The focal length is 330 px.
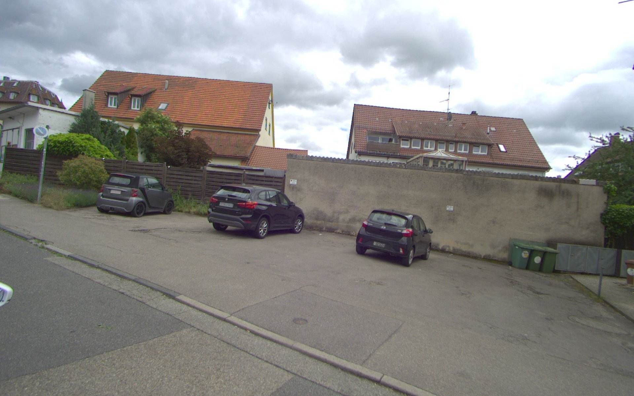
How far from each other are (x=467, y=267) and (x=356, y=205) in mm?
5388

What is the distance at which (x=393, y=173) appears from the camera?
1512 cm

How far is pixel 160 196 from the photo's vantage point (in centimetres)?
1301

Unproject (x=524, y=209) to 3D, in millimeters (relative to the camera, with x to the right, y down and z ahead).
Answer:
(9552, 109, 15136)

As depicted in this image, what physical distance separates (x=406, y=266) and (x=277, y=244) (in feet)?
12.6

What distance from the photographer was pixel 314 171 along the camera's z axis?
1508 centimetres

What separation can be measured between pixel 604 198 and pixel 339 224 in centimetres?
1236

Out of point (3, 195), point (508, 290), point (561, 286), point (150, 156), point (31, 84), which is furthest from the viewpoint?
point (31, 84)

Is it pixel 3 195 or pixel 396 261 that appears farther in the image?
pixel 3 195

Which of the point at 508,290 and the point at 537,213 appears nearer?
the point at 508,290

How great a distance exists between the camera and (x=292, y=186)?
1510cm

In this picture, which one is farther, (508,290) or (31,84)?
(31,84)

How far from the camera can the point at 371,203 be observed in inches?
594

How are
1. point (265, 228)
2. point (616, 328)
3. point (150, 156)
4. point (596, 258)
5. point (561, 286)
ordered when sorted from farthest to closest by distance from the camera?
point (150, 156), point (596, 258), point (561, 286), point (265, 228), point (616, 328)

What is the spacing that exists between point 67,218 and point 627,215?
21.7 m

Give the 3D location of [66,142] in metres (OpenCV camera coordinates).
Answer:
(-11.30, -2.78, 14.61)

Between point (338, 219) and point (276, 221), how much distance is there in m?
4.73

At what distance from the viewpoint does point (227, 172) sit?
609 inches

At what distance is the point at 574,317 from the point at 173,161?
15.7 metres

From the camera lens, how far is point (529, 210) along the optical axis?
596 inches

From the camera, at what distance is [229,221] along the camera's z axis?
9.78 m

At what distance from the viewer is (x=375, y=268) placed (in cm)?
852

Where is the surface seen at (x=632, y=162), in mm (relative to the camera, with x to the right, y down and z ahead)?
(19515, -2668, 20271)
